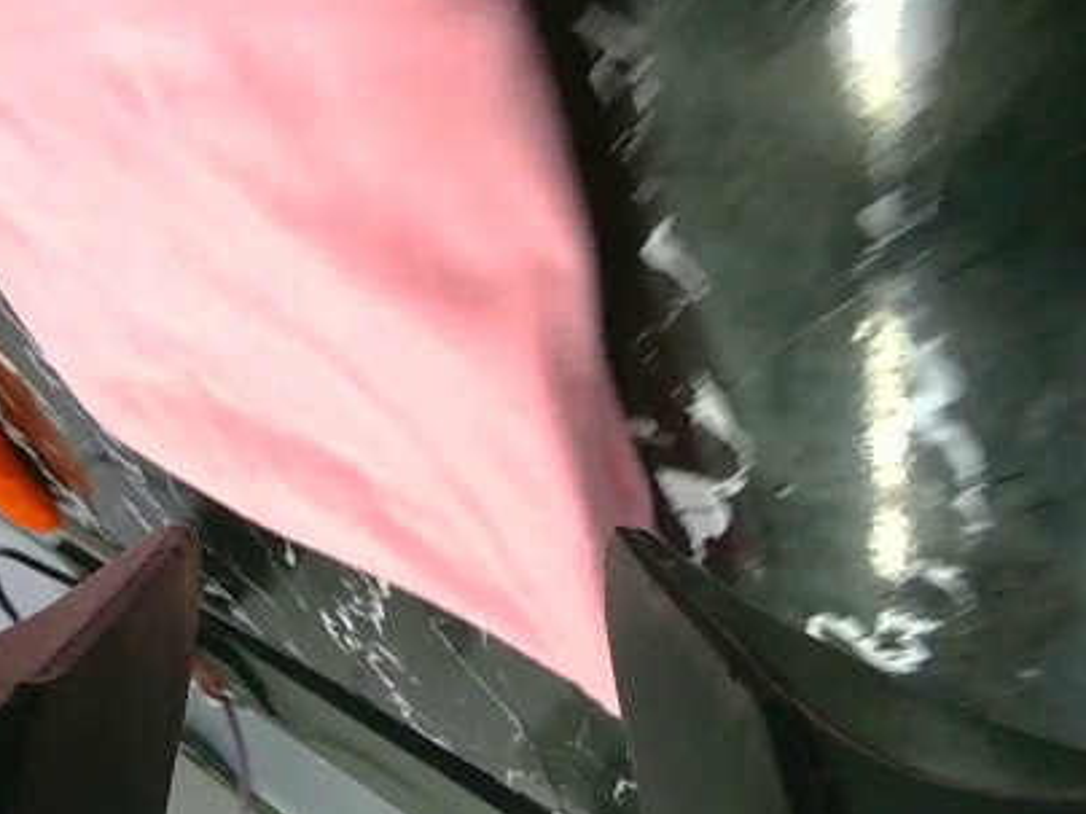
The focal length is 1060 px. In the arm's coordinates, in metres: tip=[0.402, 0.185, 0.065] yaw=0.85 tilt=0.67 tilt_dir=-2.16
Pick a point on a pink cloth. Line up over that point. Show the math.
Pink cloth: at (181, 14)
Where the gripper would land: (569, 352)
Gap right in the image ≈ -0.080 m
Gap up in the image ≈ 0.029 m
Image right, in the arm's axes = (cos(yaw), sin(yaw)) = (cos(0.85), sin(0.85)) = (0.660, 0.751)
Image up, in the arm's axes = (-sin(yaw), cos(yaw)) = (-0.751, 0.660)
Move = gap right * image right + gap up * image up = -0.080 * (0.660, 0.751) + 0.029 * (-0.751, 0.660) = (-0.075, -0.041) m
Goal = tip + move = (0.402, 0.185) + (-0.075, -0.041) = (0.327, 0.144) m
Length of the move = sqrt((-0.075)^2 + (-0.041)^2) = 0.085 m
Lined up before moving (within 0.02 m)? 0.085 >= 0.02, so no
